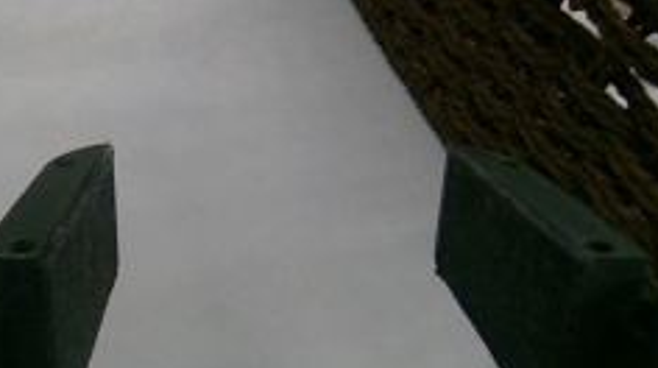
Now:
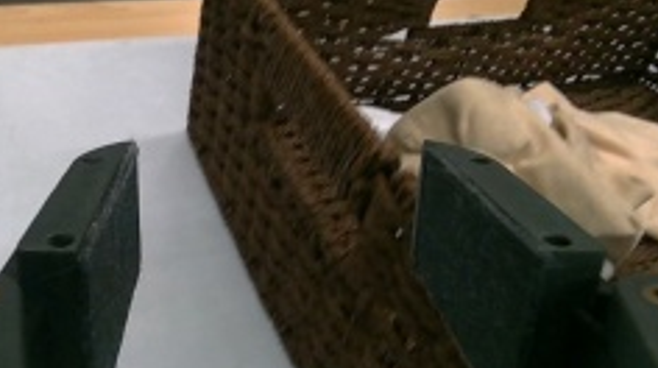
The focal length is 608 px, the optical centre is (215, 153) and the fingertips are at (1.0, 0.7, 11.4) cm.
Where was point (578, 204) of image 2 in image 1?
out of view
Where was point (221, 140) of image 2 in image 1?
out of view
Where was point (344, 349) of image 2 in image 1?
[522, 89]
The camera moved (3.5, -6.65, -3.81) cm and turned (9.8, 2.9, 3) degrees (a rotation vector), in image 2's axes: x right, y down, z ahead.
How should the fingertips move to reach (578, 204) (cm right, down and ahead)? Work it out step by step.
Same point in image 1: out of view, so can't triangulate
Depth ≈ 26.9 cm
Right of the camera = (x - centre x) · depth / focal length = (578 - 215) · 26.9 / 608 = 16.1 cm
Down from the camera = (y - centre y) · depth / focal length = (204 - 153) · 26.9 / 608 = 2.3 cm
From the fingertips = (right, down, depth) - fingertips = (16.1, 2.3, 26.9) - (1.0, 0.7, 11.4) = (15.1, 1.6, 15.5) cm
Between the fingers? no
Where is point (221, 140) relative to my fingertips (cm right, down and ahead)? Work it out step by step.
Same point in image 1: out of view, so can't triangulate
Depth ≈ 31.7 cm
Right of the camera = (x - centre x) · depth / focal length = (221 - 215) · 31.7 / 608 = 0.3 cm
Down from the camera = (y - centre y) · depth / focal length = (140 - 153) · 31.7 / 608 = -0.7 cm
From the fingertips = (right, down, depth) - fingertips = (0.3, -0.7, 31.7) - (1.0, 0.7, 11.4) = (-0.7, -1.4, 20.3) cm
Between the fingers? no
